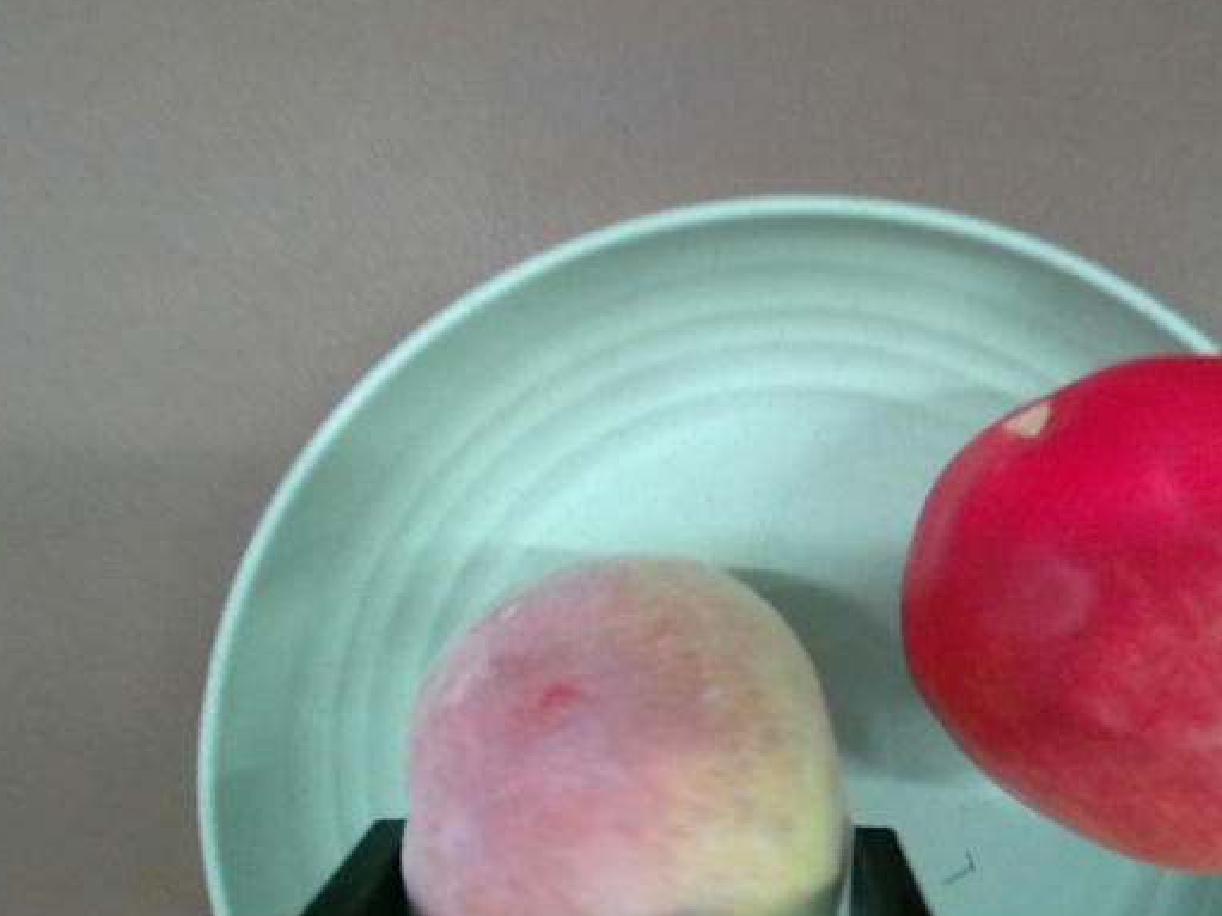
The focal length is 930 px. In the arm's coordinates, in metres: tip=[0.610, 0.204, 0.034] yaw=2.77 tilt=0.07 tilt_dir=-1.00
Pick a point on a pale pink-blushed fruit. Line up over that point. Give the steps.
Pale pink-blushed fruit: pixel (625, 809)
Where the gripper would land: (641, 861)
Error right in the image: about 0.003 m
Error up in the image: about 0.027 m
Image right, in the arm's axes = (cos(yaw), sin(yaw)) = (cos(2.77), sin(2.77)) = (-0.932, 0.363)
Image up, in the arm's axes = (-sin(yaw), cos(yaw)) = (-0.363, -0.932)
Move = error right * image right + error up * image up = 0.003 * (-0.932, 0.363) + 0.027 * (-0.363, -0.932) = (-0.013, -0.024) m
Target = tip + move = (0.610, 0.204) + (-0.013, -0.024) = (0.597, 0.180) m
Distance to move = sqrt((-0.013)^2 + (-0.024)^2) = 0.027 m
Lined up already (within 0.02 m)? 0.027 >= 0.02, so no
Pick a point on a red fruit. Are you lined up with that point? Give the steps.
Red fruit: pixel (1187, 618)
Where the gripper would land: (641, 861)
Error right in the image: about 0.073 m
Error up in the image: about 0.051 m
Image right, in the arm's axes = (cos(yaw), sin(yaw)) = (cos(2.77), sin(2.77)) = (-0.932, 0.363)
Image up, in the arm's axes = (-sin(yaw), cos(yaw)) = (-0.363, -0.932)
Move = error right * image right + error up * image up = 0.073 * (-0.932, 0.363) + 0.051 * (-0.363, -0.932) = (-0.087, -0.021) m
Target = tip + move = (0.610, 0.204) + (-0.087, -0.021) = (0.523, 0.183) m
Distance to move = sqrt((-0.087)^2 + (-0.021)^2) = 0.089 m
Lined up (within 0.02 m)? 0.089 >= 0.02, so no
